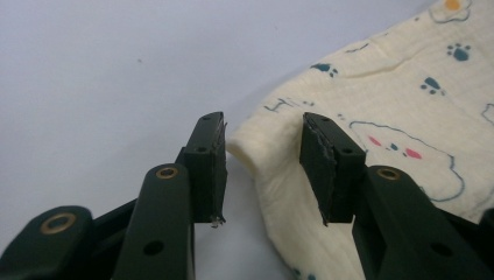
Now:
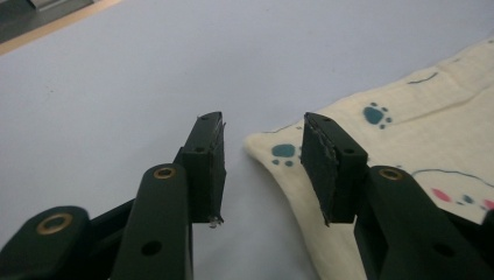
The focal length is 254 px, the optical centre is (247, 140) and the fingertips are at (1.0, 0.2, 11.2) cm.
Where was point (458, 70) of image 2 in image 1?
[385, 42]
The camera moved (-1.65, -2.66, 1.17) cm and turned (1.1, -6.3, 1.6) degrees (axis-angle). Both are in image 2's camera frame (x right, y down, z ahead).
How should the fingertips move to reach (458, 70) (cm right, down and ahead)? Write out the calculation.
Match in image 1: (385, 42)
Lens distortion: small
With the camera's turn undone = (385, 42) rotated by (-1.1, 6.3, -1.6) degrees = (419, 37)
Shift in x = 419 - 458 = -39 px
Pixels from centre = 419 - 247 = 172 px
Depth = (focal length * move right - pixels from centre * move ahead) / shift = (254 * (-1.65) - 172 * 1.17) / (-39) = (-419.1 - 201.24) / (-39) = -620.34 / (-39) = 15.9 cm
Right of the camera ≈ 13.4 cm
Down from the camera ≈ -4.4 cm
From the fingertips = (right, down, depth) - fingertips = (13.4, -4.4, 15.9) - (1.0, 0.2, 11.2) = (12.4, -4.6, 4.7) cm
Between the fingers? no
